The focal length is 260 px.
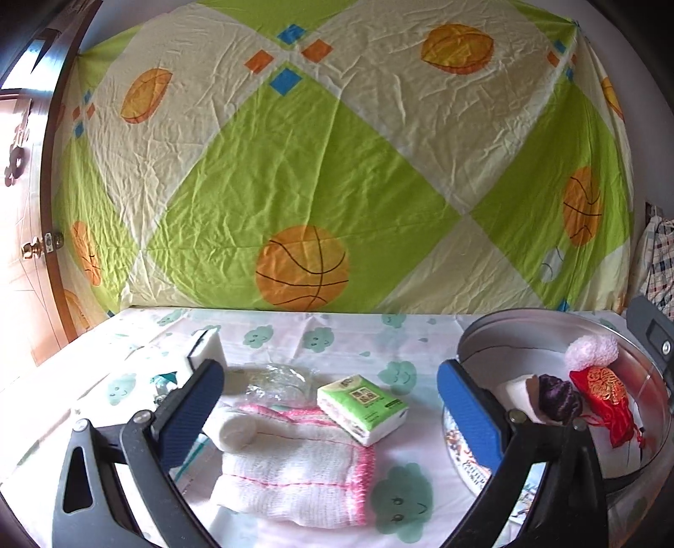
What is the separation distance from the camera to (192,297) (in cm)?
43.7

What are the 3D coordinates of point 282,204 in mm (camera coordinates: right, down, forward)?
(-67, -120, 350)

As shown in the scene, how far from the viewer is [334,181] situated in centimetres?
33.2

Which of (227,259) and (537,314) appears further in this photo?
(227,259)

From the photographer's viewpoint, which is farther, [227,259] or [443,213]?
[227,259]

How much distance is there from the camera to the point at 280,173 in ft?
1.10

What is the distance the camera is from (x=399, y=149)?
308 millimetres

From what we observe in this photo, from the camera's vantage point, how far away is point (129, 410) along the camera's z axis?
19.8 cm

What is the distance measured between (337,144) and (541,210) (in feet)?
1.22

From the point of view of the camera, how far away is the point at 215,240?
14.98 inches

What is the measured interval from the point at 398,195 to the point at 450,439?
0.30 metres

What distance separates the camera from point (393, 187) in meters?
0.33

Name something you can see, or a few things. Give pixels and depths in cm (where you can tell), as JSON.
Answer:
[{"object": "wooden door", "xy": [25, 252]}, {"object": "clear plastic wrapper", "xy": [277, 379]}, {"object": "round metal tin", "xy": [497, 332], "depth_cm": 26.7}, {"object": "green tissue pack", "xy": [362, 404], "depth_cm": 19.7}, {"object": "red pouch", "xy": [607, 400]}, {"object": "white roll", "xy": [231, 429], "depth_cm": 15.3}]

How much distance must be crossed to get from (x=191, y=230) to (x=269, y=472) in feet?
1.24

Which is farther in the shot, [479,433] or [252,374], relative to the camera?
[252,374]

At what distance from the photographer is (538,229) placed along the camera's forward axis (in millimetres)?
338

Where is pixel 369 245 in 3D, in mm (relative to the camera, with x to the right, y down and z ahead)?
(58, -62, 368)

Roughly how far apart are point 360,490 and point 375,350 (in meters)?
0.22
